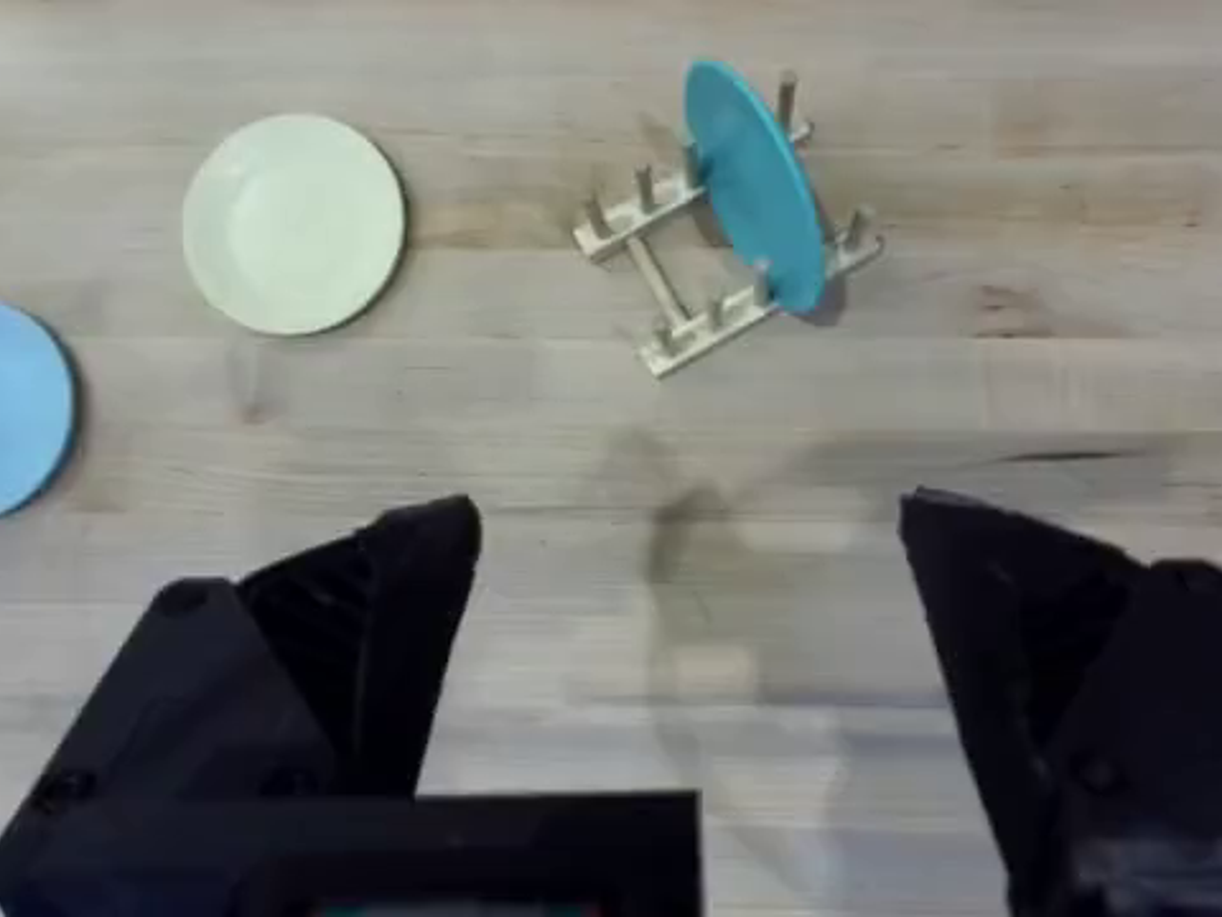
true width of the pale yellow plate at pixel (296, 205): 11.4 centimeters
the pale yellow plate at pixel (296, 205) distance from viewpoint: 47.7 centimeters
